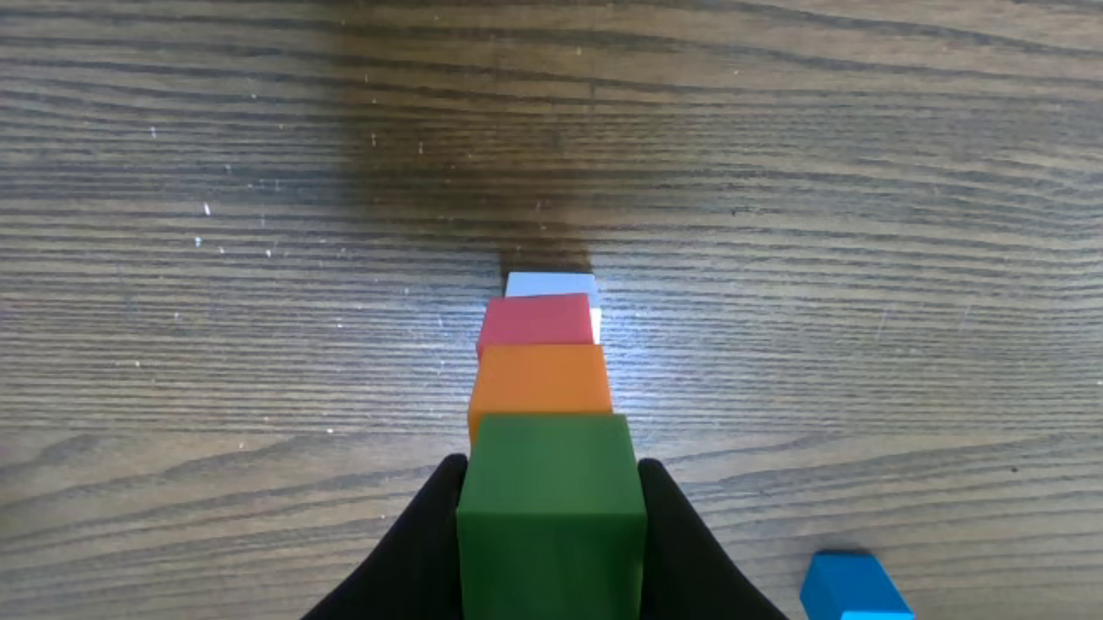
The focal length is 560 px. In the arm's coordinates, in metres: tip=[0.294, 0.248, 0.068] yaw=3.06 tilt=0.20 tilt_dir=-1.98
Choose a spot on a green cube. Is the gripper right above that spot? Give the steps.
Green cube: at (550, 500)
Where the gripper would land: (554, 483)
Error right in the picture ≈ 0.000 m
Error up in the picture ≈ 0.009 m (measured parallel to the ground, though from here the point appears below the landing spot)
Picture right, in the arm's axes = (cos(yaw), sin(yaw)) = (cos(3.06), sin(3.06)) = (-0.997, 0.082)
Picture up, in the arm's axes = (-sin(yaw), cos(yaw)) = (-0.082, -0.997)
Move = error right * picture right + error up * picture up = 0.000 * (-0.997, 0.082) + 0.009 * (-0.082, -0.997) = (-0.001, -0.009) m
Target = tip + move = (0.294, 0.248) + (-0.001, -0.009) = (0.293, 0.239) m
Distance to move = sqrt((-0.001)^2 + (-0.009)^2) = 0.009 m
Lined up (within 0.02 m)? 0.009 < 0.02, so yes
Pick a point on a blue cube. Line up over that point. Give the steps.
Blue cube: at (855, 584)
Where the gripper would land: (554, 483)
Error right in the picture ≈ 0.110 m
Error up in the picture ≈ -0.113 m
Picture right, in the arm's axes = (cos(yaw), sin(yaw)) = (cos(3.06), sin(3.06)) = (-0.997, 0.082)
Picture up, in the arm's axes = (-sin(yaw), cos(yaw)) = (-0.082, -0.997)
Move = error right * picture right + error up * picture up = 0.110 * (-0.997, 0.082) + (-0.113) * (-0.082, -0.997) = (-0.100, 0.122) m
Target = tip + move = (0.294, 0.248) + (-0.100, 0.122) = (0.194, 0.370) m
Distance to move = sqrt((-0.100)^2 + 0.122^2) = 0.158 m
Lined up to begin with (within 0.02 m)? 0.158 >= 0.02, so no
